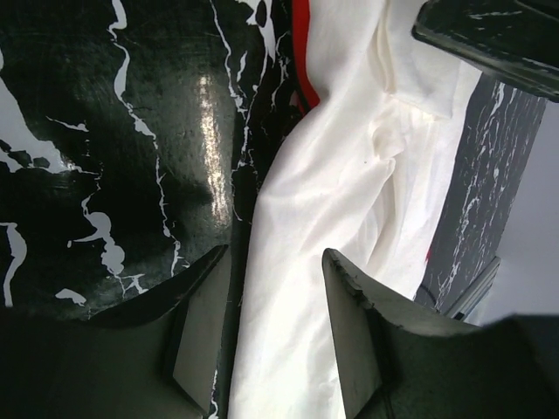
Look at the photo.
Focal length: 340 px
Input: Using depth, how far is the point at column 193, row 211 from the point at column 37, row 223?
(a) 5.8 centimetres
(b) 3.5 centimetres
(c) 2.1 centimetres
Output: a
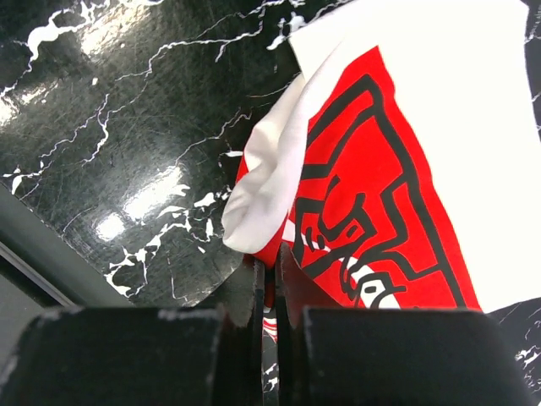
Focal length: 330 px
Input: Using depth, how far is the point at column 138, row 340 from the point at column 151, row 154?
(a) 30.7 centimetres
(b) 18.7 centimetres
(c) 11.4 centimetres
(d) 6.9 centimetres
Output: b
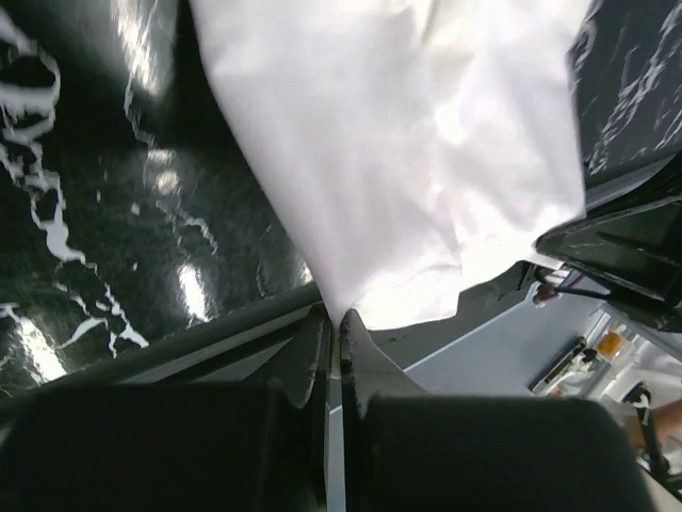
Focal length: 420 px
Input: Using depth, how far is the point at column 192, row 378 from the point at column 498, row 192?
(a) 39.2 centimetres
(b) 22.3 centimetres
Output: b
